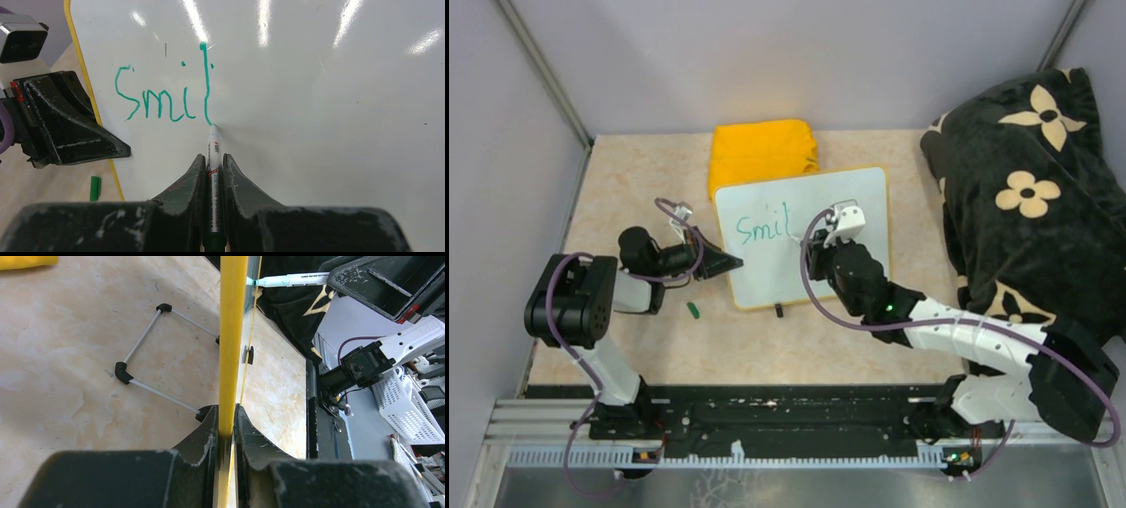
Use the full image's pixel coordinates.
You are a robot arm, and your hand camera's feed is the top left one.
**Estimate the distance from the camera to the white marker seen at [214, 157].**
14.2 centimeters

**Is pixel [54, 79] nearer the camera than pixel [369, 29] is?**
no

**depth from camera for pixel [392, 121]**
16.3 centimeters

